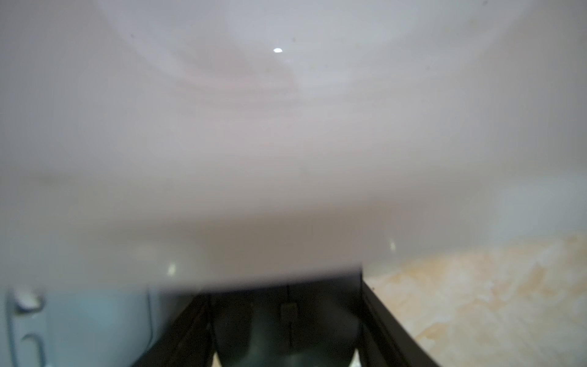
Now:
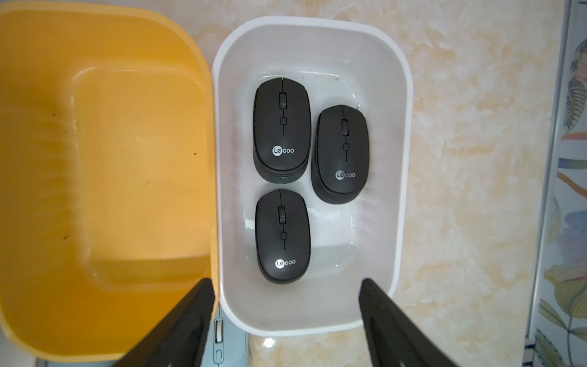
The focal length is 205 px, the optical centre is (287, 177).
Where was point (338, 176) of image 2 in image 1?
out of view
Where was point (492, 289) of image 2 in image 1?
out of view
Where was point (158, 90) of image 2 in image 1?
out of view
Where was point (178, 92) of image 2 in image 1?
out of view
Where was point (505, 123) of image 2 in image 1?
out of view
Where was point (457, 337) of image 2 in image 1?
out of view
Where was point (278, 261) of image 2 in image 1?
out of view
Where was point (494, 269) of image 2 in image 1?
out of view
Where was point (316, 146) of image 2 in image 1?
out of view
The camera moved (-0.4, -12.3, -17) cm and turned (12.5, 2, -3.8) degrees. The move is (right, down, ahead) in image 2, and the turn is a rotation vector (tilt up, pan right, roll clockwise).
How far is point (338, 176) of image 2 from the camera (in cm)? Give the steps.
Match in image 1: out of view, so can't triangulate
Depth by eye ≈ 20.8 cm
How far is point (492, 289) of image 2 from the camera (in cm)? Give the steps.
Match in image 1: out of view, so can't triangulate
Depth by eye ≈ 29.0 cm
